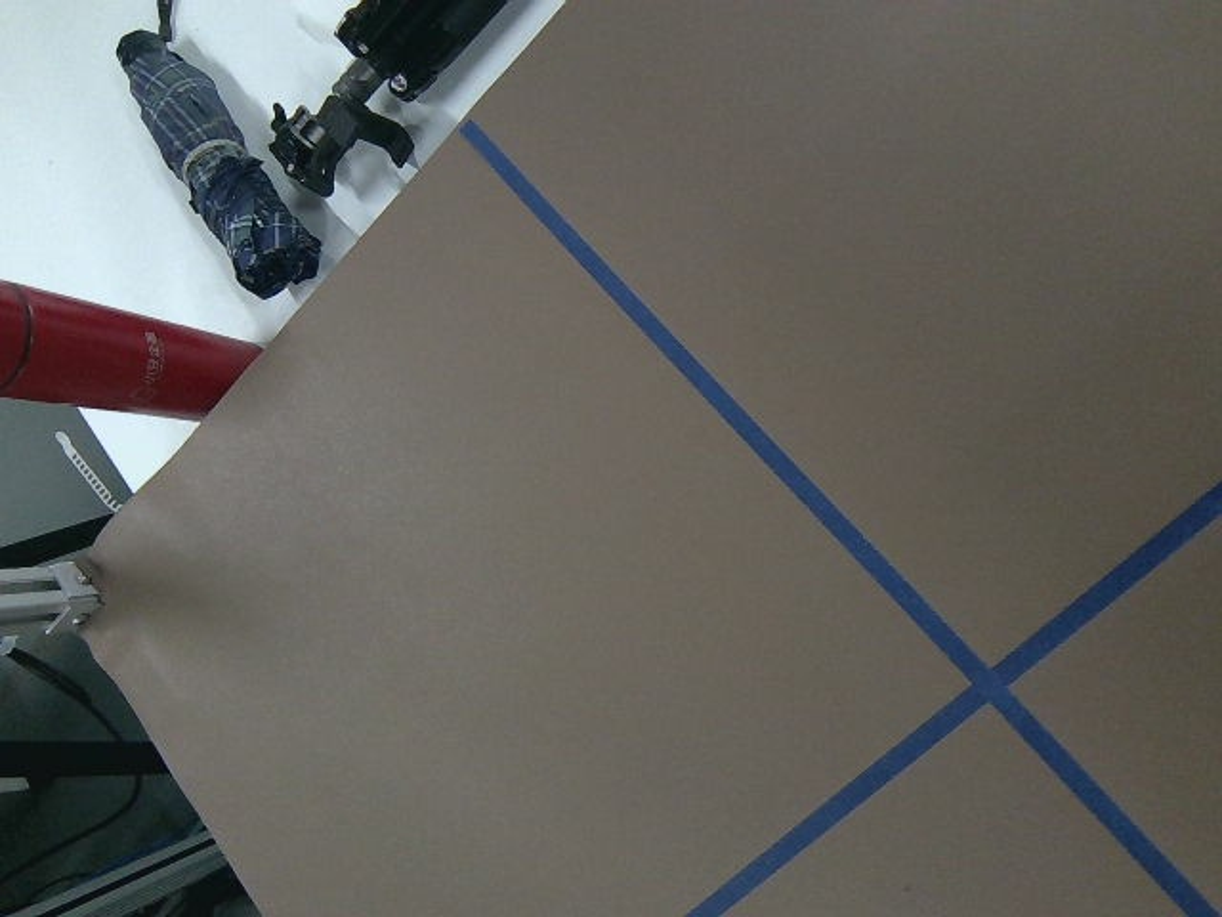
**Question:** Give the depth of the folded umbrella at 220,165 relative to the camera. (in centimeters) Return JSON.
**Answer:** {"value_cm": 62.0}

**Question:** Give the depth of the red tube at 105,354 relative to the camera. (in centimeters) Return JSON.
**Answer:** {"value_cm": 51.6}

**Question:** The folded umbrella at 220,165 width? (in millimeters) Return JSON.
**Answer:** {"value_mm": 51}

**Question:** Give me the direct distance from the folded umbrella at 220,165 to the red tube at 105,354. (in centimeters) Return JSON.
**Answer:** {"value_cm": 17.9}

